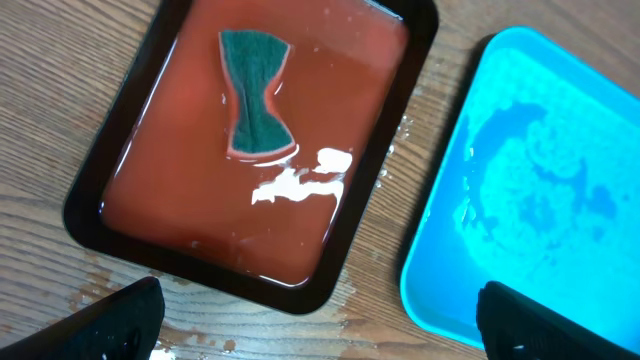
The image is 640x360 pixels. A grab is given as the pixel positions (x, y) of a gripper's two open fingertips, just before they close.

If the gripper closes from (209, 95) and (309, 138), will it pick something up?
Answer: Yes

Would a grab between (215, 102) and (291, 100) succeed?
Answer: Yes

